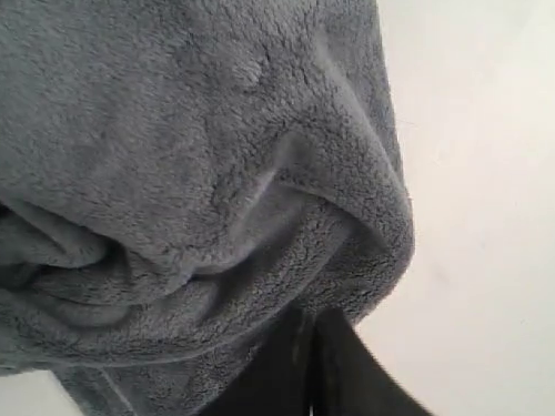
left or right from the gripper to the towel at <175, 159>:
left
Up/down (gripper camera) from the tool axis to the towel at <175, 159>:
up
approach-axis distance from the fingertips to the towel at <175, 159> (cm):
7.7
